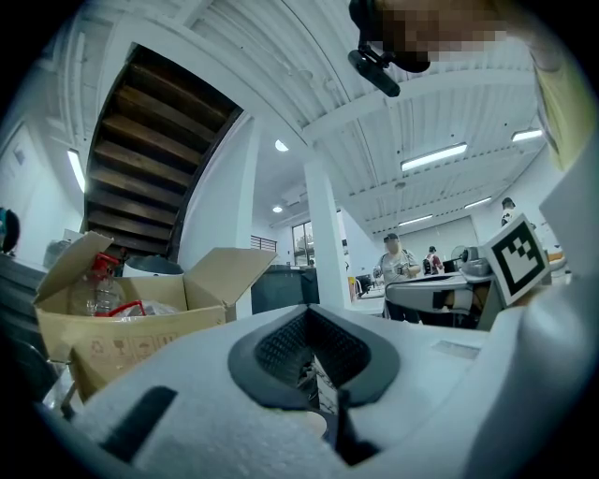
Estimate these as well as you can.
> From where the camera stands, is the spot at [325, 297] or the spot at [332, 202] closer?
I'd say the spot at [325, 297].
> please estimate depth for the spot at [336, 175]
I'd estimate 7.4 ft.
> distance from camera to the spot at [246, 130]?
It's about 3.6 ft away.
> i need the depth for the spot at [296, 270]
Close to 3.7 ft.
